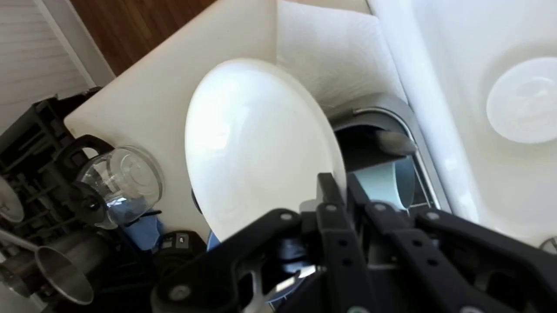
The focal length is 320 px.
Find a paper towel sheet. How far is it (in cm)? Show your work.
Position in the image: (333, 53)
Edges: (277, 58), (387, 45)
Size in the image = √((387 - 277)² + (58 - 45)²) = 111 px
Physical size ≈ 15.2 cm
Depth = focal length × physical size / size in the image = 320 × 15.2 / 111 = 43.8 cm
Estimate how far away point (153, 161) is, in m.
0.703
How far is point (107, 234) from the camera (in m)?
0.831
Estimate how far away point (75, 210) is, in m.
0.624
